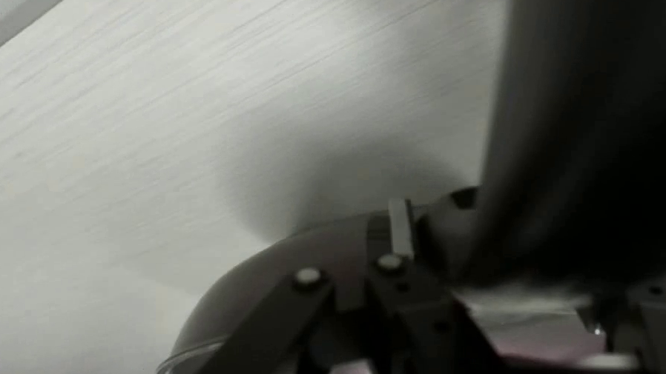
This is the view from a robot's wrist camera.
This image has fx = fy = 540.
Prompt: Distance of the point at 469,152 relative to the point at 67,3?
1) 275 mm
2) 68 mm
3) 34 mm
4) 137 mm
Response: 1)

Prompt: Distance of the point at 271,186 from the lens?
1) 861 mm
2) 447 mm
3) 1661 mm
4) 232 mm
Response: 2)

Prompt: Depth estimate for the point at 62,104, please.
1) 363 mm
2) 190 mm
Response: 1)

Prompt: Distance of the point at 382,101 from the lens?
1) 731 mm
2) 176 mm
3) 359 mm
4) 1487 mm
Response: 3)

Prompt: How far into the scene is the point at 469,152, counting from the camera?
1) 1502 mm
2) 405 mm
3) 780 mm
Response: 2)

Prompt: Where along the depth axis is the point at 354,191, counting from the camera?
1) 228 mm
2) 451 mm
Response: 2)

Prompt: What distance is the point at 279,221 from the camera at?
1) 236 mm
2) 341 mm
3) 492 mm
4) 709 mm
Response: 3)

